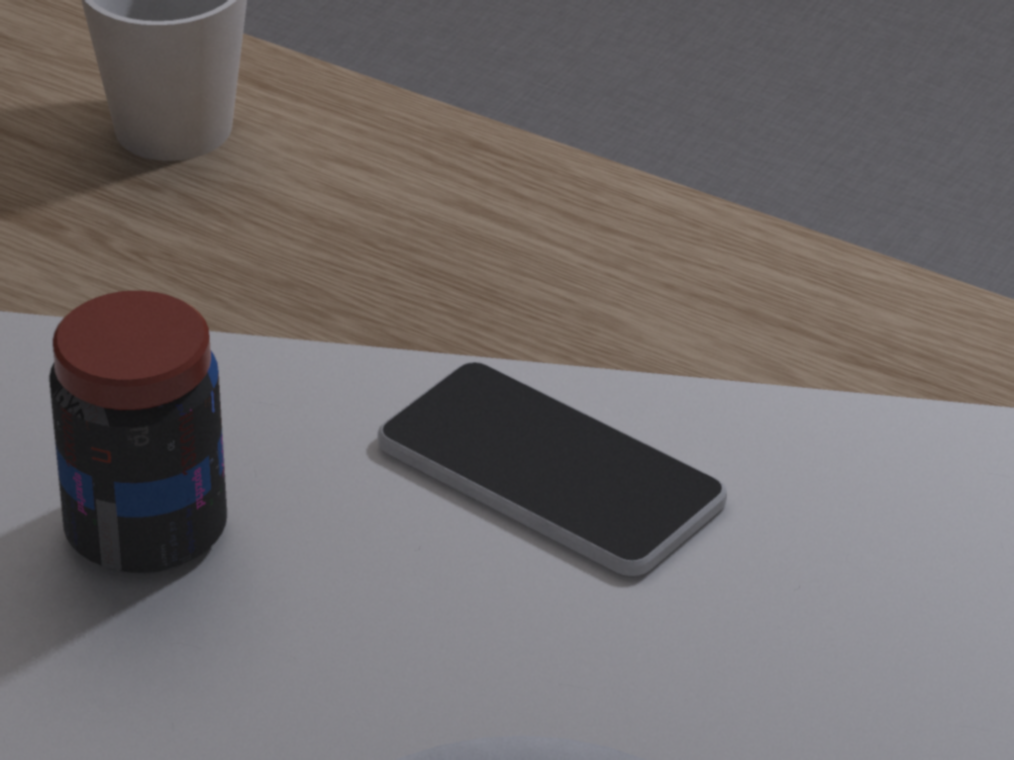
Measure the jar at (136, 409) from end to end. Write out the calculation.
Actual size ≈ 11.3 cm
Edge pixels: (126, 291), (150, 572)
Size in pixels = √((150 - 126)² + (572 - 291)²) = 282 px
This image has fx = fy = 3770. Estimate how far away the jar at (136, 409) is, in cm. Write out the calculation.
Distance from the camera = focal length × actual size / size in pixels = 3770 × 11.3 / 282 = 151.1 cm
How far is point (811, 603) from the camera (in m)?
1.508
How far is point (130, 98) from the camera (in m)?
1.730
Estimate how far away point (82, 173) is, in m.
1.744
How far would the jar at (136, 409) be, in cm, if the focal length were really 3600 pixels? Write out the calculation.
Distance from the camera = focal length × actual size / size in pixels = 3600 × 11.3 / 282 = 144.3 cm
